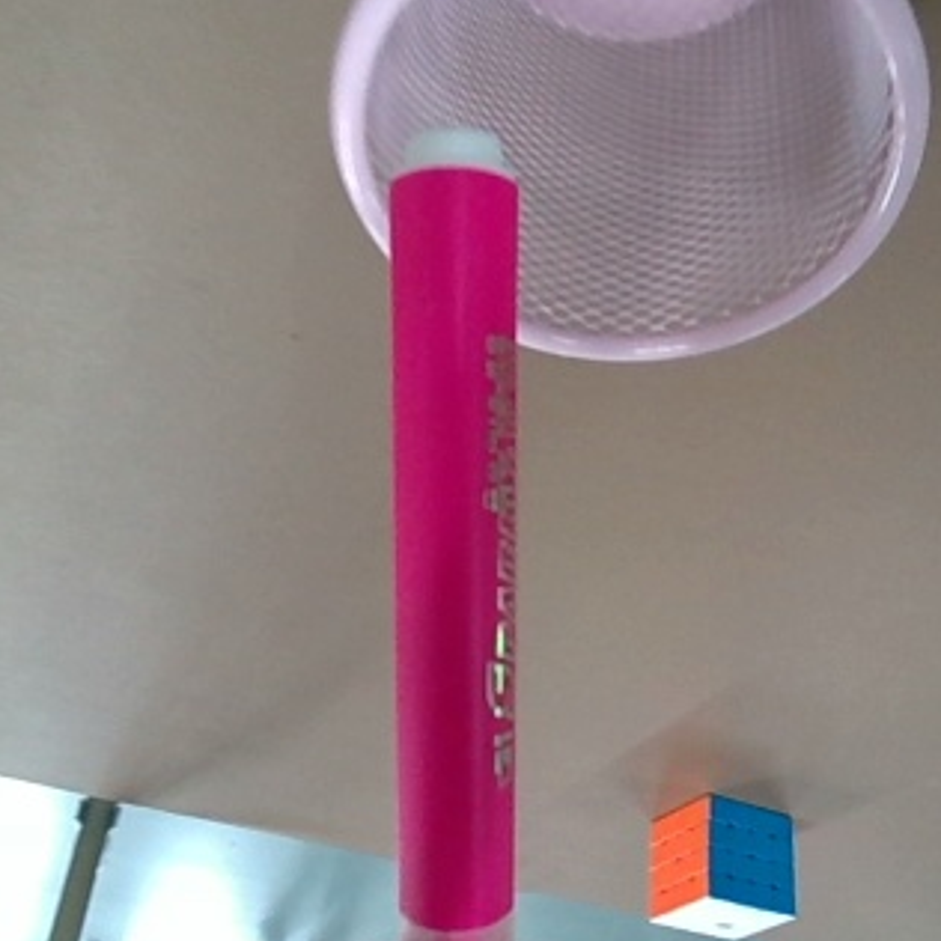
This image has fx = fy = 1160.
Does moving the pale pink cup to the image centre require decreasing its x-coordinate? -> yes
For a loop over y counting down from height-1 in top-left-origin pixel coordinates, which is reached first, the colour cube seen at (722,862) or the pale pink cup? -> the colour cube
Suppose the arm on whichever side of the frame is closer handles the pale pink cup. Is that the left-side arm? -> no
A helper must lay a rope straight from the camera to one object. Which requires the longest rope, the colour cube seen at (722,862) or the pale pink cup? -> the colour cube
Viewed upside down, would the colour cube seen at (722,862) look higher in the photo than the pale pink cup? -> yes
